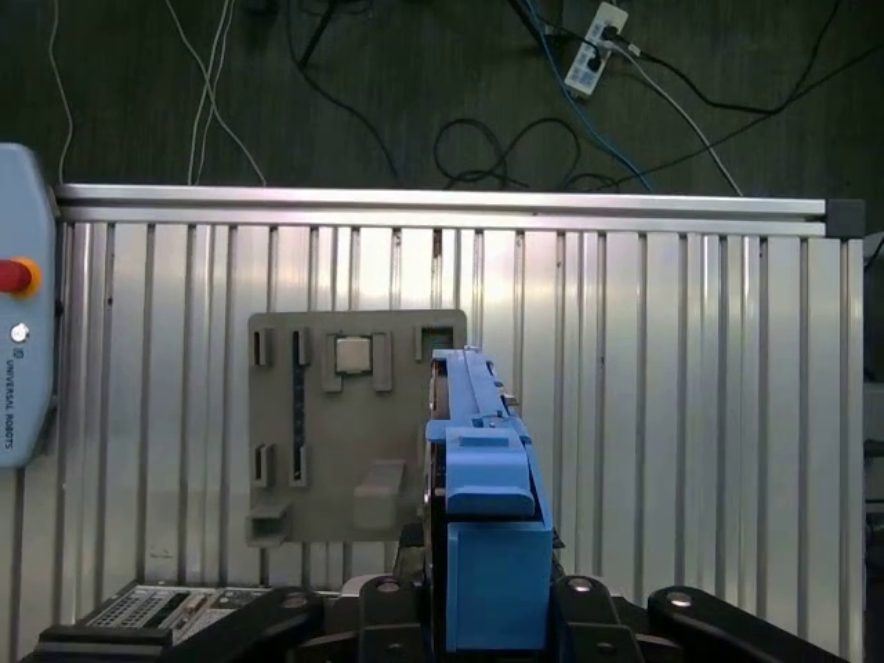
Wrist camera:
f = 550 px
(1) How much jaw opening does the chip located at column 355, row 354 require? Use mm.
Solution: 32 mm.
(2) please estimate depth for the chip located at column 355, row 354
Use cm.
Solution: 51.2 cm.
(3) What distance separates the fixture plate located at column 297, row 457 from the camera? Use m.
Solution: 0.502 m.
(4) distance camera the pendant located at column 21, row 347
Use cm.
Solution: 49.2 cm.
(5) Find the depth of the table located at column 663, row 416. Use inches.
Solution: 20.8 in.
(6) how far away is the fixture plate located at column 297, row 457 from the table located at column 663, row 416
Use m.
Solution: 0.349 m.
